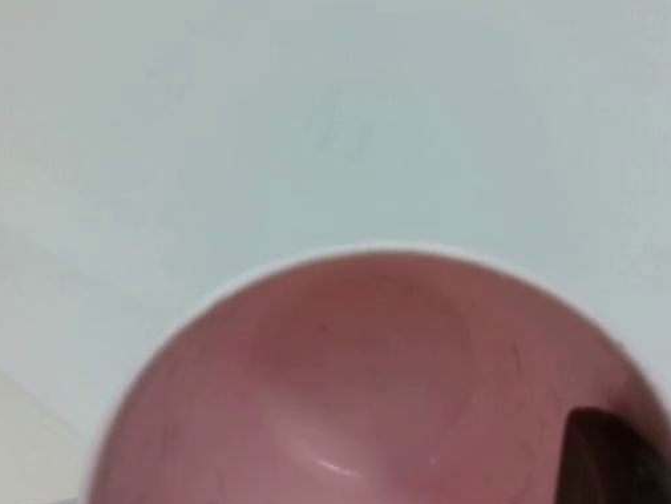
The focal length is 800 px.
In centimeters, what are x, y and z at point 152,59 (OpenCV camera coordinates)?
(-15.8, -16.7, 68.7)

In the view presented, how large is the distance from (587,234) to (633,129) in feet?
0.211

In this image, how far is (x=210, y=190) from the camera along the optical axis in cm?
66.4

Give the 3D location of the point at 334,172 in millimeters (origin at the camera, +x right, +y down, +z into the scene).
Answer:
(-1, -58, 586)

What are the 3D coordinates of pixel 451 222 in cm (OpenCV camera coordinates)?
(7.6, -1.9, 53.4)

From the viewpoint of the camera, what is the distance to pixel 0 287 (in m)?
0.872

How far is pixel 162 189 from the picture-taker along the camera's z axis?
698 millimetres

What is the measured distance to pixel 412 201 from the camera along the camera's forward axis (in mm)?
550

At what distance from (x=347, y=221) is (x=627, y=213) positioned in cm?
19.6

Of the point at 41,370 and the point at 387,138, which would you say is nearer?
the point at 387,138

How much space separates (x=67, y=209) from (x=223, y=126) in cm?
22.9

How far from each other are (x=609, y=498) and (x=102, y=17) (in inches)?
28.07

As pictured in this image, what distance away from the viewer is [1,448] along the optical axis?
0.805 m

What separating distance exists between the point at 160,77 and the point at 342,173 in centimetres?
20.7

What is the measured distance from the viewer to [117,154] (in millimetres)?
728

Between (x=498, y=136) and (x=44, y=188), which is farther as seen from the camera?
(x=44, y=188)

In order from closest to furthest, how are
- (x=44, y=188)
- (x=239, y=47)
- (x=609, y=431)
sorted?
(x=609, y=431), (x=239, y=47), (x=44, y=188)

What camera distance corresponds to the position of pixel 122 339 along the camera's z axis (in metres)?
0.755

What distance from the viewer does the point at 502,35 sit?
500 mm

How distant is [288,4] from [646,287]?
1.046ft

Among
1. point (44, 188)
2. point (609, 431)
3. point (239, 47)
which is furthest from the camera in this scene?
point (44, 188)

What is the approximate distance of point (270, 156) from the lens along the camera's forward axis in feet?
2.033

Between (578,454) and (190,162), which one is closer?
(578,454)
